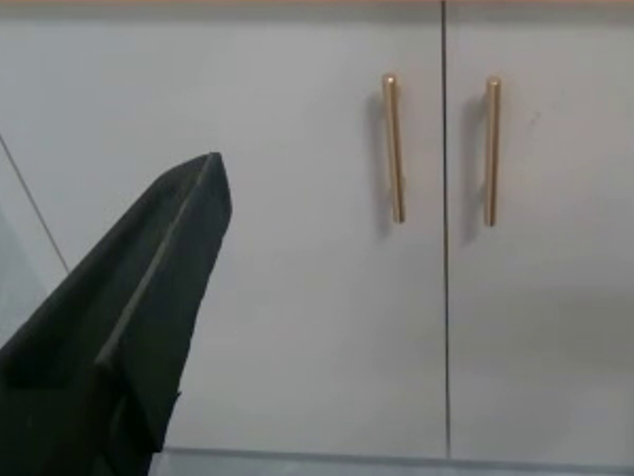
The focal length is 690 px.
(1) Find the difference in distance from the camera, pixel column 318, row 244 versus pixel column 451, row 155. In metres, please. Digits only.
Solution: 0.099
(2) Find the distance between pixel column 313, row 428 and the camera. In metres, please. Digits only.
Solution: 0.883
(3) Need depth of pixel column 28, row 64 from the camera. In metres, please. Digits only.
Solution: 0.562
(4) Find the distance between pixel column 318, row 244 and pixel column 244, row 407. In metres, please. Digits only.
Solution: 0.304
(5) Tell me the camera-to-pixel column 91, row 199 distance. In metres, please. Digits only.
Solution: 0.655
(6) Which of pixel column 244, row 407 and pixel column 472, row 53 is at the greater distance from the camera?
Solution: pixel column 244, row 407
